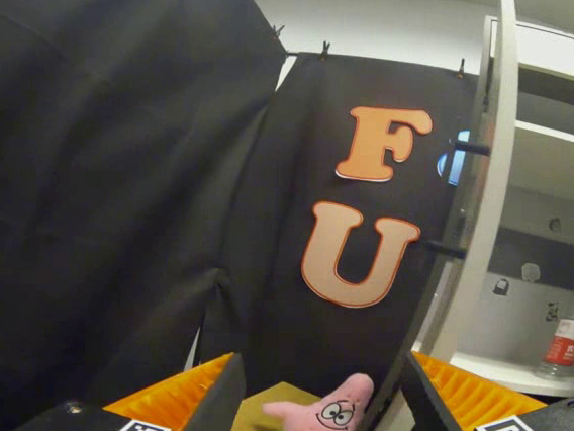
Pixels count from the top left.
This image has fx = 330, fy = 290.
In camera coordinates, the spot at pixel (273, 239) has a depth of 98 cm.
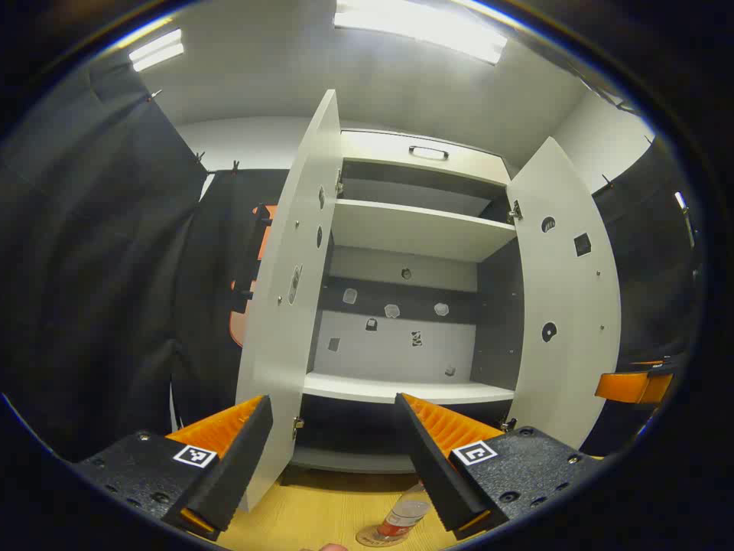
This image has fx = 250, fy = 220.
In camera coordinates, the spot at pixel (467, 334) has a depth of 72 cm.
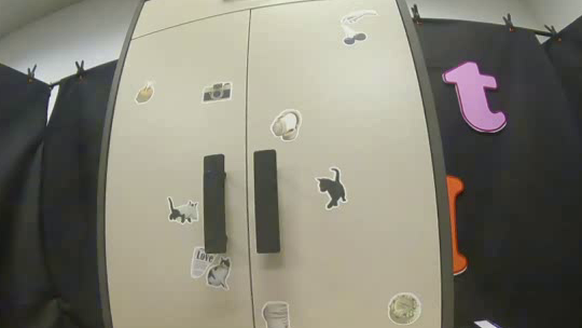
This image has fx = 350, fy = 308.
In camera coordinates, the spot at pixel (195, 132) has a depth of 55 cm.
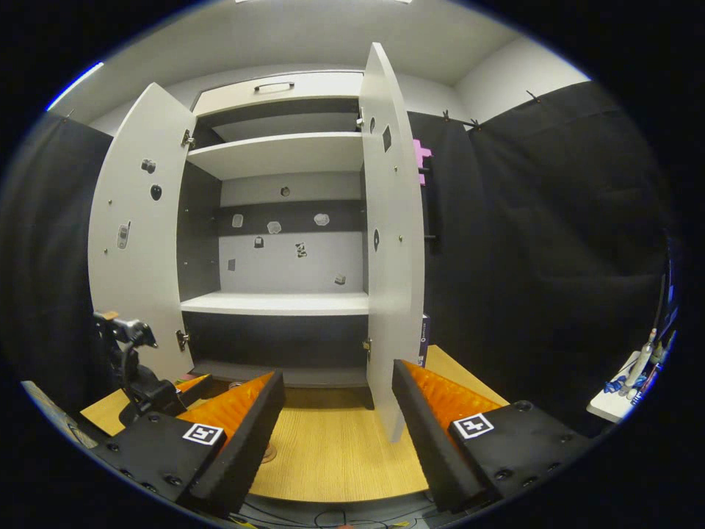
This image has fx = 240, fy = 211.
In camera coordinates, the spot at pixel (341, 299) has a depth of 63 cm.
